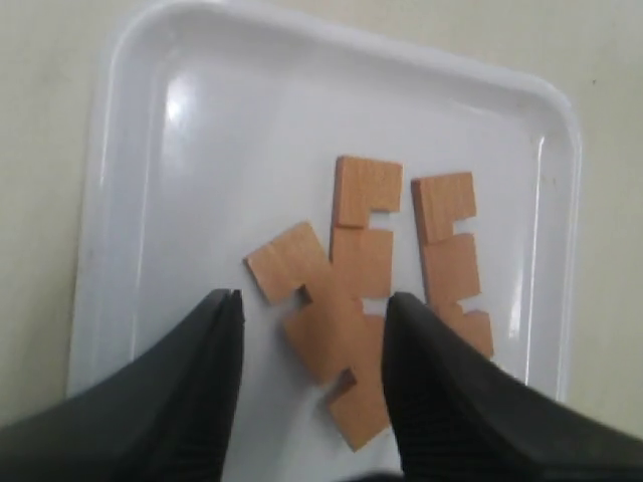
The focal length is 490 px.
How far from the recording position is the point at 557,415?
6.7 cm

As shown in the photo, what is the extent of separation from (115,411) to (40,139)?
10.8cm

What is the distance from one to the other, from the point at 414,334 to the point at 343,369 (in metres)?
0.085

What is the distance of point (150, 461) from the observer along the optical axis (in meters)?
0.056

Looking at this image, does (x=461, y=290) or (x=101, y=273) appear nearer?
(x=101, y=273)

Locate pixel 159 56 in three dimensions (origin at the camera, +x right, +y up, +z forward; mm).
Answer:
(-50, 51, 156)

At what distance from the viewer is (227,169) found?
0.539 ft

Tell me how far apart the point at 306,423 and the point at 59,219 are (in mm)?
106

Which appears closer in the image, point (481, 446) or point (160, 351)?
point (481, 446)

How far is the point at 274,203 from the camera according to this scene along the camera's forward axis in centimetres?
17.0

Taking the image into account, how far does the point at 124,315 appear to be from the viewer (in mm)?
152

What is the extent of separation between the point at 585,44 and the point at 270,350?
0.623 ft

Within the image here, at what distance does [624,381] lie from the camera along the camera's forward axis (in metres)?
0.233

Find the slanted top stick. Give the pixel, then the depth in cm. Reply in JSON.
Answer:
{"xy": [313, 306], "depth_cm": 17.1}

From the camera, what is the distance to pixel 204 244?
162 millimetres

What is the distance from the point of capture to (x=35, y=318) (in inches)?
5.68

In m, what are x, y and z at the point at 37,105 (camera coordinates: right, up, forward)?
(-0.081, 0.033, 0.144)

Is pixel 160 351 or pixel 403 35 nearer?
pixel 160 351
